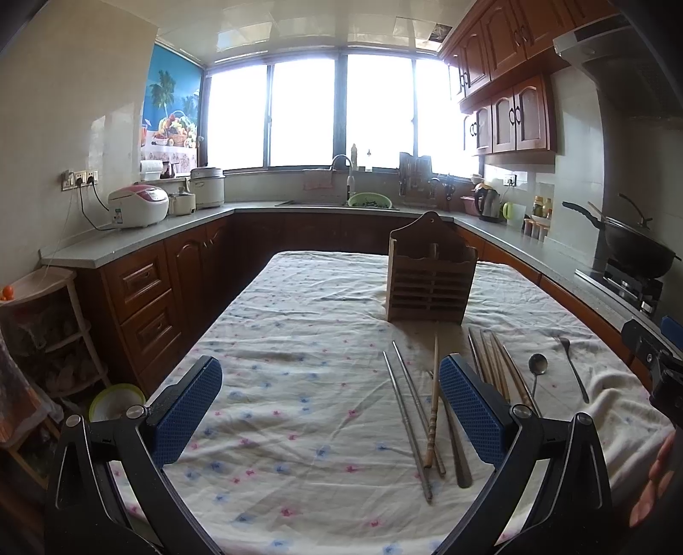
* **more distant of the spot at pixel (297, 176) / the spot at pixel (254, 448):** spot at pixel (297, 176)
* **the spot at pixel (379, 165) camera range (mm):** 2085
* **the spot at pixel (278, 473) camera distance (mm):** 182
* **distance from camera to the spot at pixel (402, 264) (mm):** 402
* **camera-to-spot at pixel (357, 472) distance (mm):** 185
